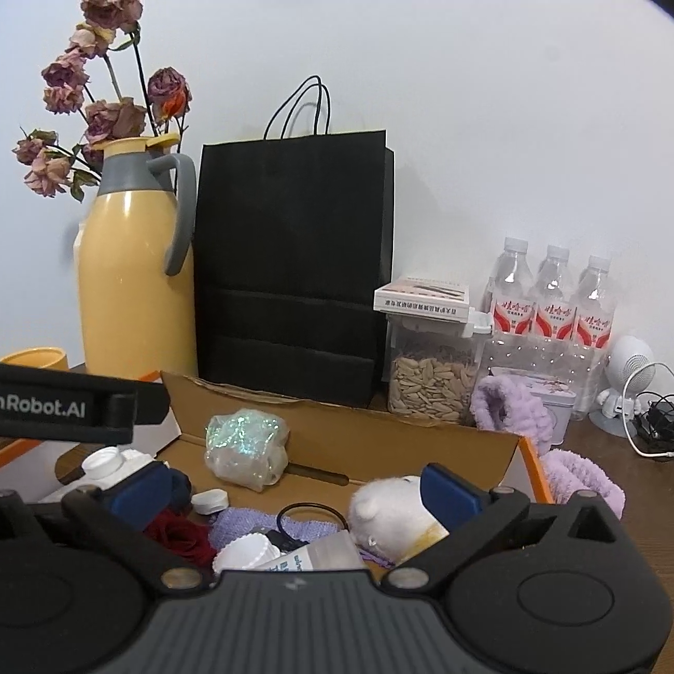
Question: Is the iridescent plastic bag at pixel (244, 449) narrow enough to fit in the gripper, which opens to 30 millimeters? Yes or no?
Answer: no

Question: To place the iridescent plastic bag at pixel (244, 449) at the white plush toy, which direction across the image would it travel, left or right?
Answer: right

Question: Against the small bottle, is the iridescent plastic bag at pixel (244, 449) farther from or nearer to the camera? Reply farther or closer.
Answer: farther

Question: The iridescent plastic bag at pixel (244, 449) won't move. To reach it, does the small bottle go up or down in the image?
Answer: up

